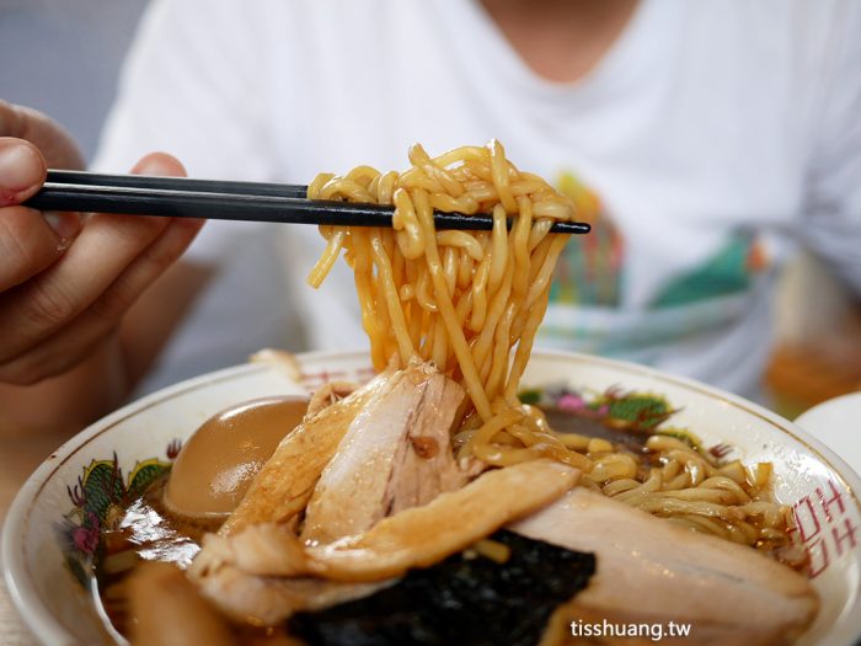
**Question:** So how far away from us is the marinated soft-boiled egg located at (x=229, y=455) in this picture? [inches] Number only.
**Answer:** 12.0

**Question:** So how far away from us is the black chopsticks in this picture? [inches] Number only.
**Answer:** 11.2

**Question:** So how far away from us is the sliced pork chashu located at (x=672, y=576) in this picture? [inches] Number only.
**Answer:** 10.2

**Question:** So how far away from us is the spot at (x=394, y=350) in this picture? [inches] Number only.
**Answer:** 12.4

